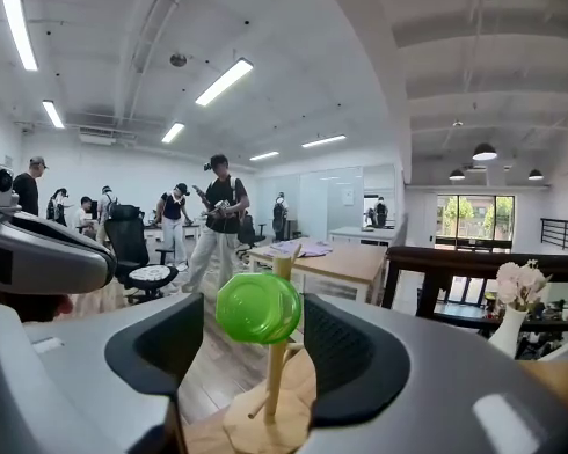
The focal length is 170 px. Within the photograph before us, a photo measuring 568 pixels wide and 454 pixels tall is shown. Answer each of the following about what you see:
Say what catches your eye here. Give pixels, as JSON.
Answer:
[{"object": "green cup", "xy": [259, 308]}, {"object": "mug tree", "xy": [275, 374]}]

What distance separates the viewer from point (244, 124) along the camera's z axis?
14.534 ft

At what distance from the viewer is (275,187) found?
6258mm

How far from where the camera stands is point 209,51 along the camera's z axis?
174.1 cm

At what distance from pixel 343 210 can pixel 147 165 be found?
19.288 ft

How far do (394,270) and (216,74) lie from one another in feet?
12.232

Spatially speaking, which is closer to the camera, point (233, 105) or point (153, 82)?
point (153, 82)

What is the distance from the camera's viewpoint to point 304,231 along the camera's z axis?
5.955m

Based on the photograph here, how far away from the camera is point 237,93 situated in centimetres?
298.1

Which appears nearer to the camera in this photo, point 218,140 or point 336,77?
point 336,77

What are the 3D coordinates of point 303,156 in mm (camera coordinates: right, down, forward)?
(698, -2351, 5658)

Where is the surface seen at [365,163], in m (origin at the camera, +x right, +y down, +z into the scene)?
(2.343, -1.708, 4.609)

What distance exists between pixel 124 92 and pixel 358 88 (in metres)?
4.675

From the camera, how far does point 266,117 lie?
416.2 centimetres

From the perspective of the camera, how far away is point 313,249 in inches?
62.24

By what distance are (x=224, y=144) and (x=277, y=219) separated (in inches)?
124.83

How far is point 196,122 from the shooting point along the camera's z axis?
3.942 meters

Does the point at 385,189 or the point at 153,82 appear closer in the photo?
the point at 153,82
